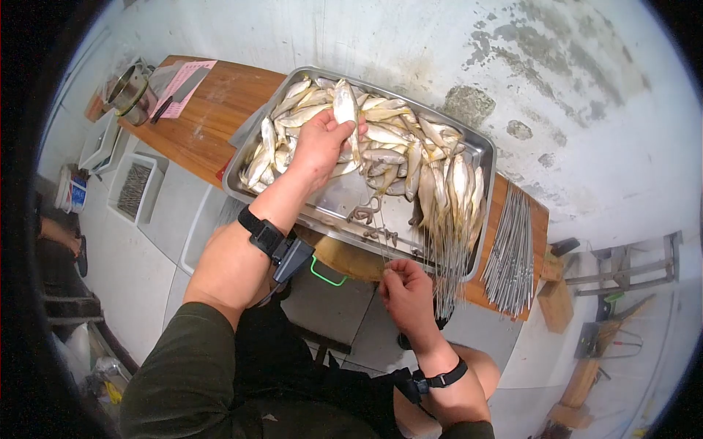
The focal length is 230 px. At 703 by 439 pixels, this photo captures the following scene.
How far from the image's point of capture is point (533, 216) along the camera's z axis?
0.66 meters

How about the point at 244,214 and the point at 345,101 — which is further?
the point at 345,101

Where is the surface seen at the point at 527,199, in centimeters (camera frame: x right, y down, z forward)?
(54.3, -7.9, 67.6)

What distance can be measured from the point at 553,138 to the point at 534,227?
0.34 meters

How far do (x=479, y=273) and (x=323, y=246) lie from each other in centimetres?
42.9

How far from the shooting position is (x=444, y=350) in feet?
0.91

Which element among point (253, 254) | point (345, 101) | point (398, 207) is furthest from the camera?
point (398, 207)

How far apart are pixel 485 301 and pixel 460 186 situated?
0.35 metres

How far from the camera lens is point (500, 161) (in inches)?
24.82

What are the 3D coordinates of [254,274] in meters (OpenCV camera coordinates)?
(-0.154, 0.067, 0.248)

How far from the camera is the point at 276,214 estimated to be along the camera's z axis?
0.27 meters

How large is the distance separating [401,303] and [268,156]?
414 millimetres

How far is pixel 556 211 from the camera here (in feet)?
2.27

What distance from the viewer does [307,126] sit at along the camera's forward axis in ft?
0.97

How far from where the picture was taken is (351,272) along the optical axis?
456mm

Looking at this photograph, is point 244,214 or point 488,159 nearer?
point 244,214

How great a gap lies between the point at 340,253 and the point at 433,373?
0.29 metres

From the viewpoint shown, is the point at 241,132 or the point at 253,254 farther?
the point at 241,132

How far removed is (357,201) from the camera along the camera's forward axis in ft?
1.59

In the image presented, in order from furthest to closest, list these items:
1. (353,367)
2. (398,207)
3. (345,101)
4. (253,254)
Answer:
(353,367) → (398,207) → (345,101) → (253,254)

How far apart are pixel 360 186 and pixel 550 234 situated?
159.5cm

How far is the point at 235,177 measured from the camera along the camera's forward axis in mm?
423

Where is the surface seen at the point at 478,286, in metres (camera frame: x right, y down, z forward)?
(0.289, 0.187, 0.570)
